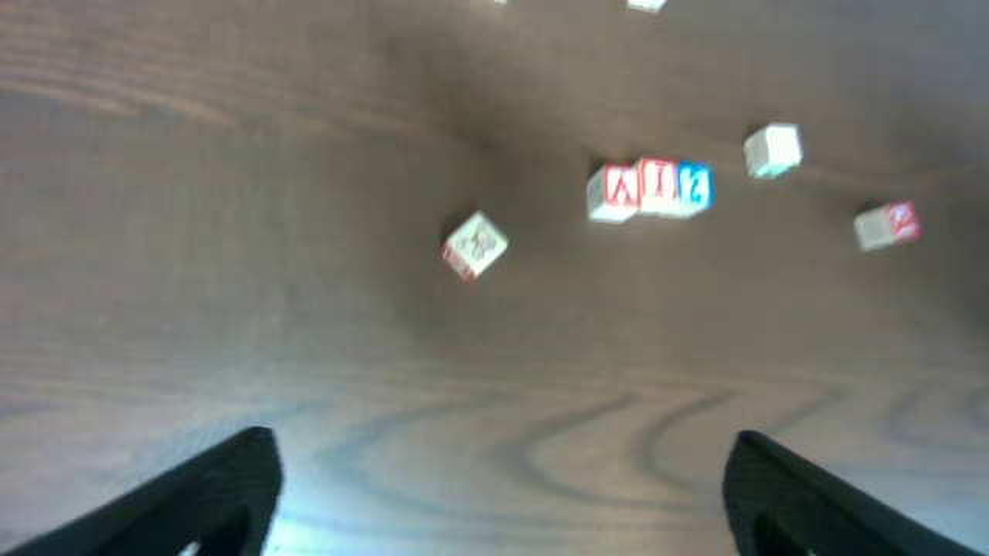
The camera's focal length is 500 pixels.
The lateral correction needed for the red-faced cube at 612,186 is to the right.
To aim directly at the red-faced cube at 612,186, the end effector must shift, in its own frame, down.
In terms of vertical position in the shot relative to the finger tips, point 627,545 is further down.
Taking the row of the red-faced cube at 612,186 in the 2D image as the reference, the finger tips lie below it.
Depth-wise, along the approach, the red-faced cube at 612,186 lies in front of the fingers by 0.280 meters.
